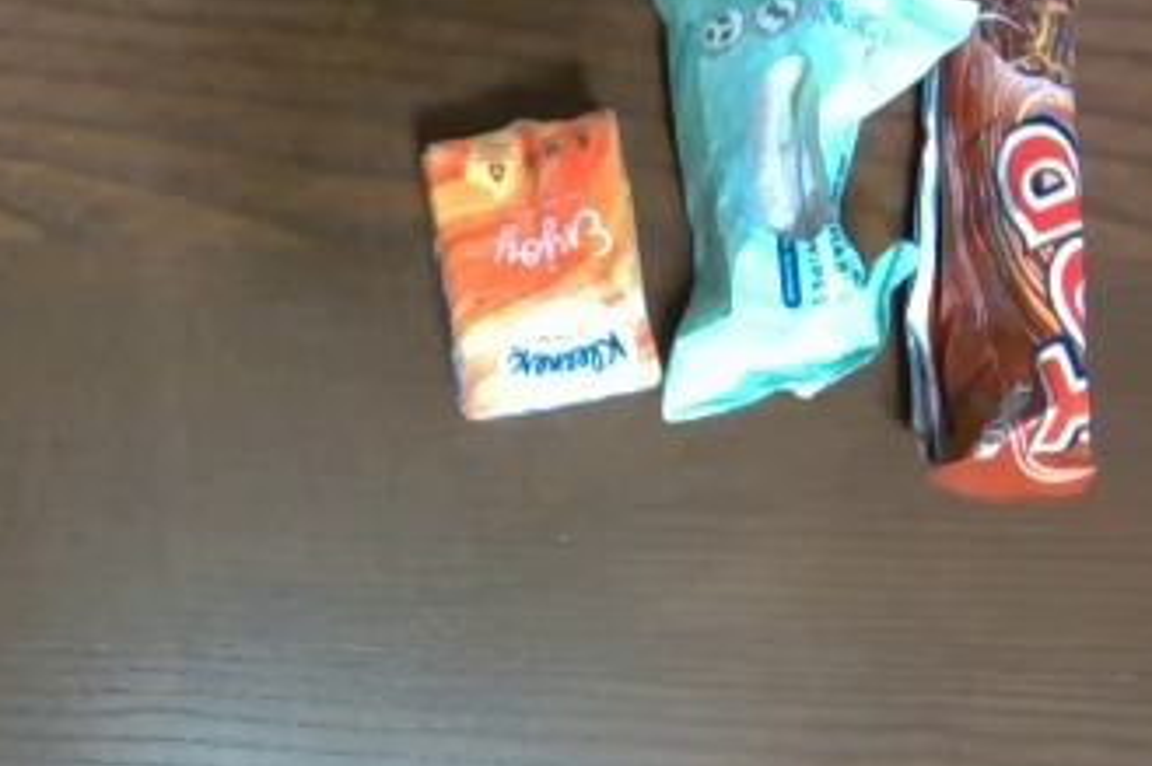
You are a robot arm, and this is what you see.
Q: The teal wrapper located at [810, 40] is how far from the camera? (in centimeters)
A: 28.4 cm.
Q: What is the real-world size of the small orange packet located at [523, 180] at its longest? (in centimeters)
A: 7.4 cm.
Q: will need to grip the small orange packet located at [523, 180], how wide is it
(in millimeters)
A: 49 mm.
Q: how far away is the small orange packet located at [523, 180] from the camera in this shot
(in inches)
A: 11.6 in.
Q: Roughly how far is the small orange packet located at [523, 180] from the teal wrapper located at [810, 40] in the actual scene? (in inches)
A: 3.1 in.
